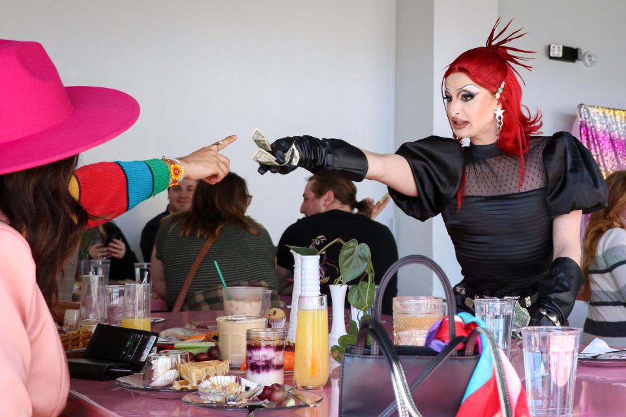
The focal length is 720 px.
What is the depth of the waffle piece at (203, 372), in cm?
133.5
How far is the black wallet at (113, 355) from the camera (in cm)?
150.9
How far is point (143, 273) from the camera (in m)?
2.990
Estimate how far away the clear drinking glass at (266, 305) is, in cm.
188.2
